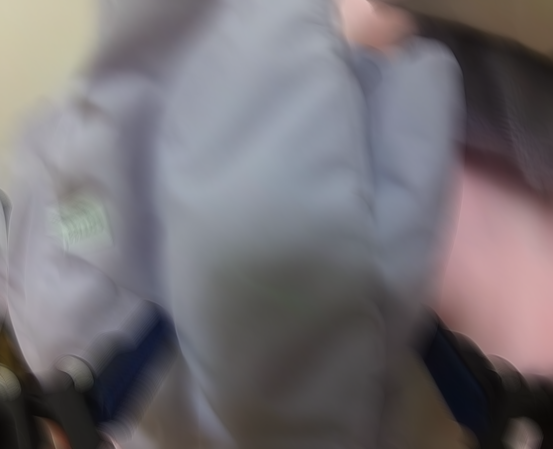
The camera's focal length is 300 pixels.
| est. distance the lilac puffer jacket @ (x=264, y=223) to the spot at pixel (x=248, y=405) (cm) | 5.7 |
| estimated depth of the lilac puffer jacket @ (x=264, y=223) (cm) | 7.4 |
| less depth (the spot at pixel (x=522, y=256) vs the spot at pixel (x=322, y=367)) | spot at pixel (x=322, y=367) |
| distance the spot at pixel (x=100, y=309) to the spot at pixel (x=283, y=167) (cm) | 12.2 |
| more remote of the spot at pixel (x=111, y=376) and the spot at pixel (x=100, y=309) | spot at pixel (x=100, y=309) |
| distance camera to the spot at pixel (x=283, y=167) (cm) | 7.3 |
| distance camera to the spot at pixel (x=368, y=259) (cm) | 7.3 |
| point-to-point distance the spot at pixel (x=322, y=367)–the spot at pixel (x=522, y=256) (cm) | 10.3 |
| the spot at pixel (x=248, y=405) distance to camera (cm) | 7.9 |
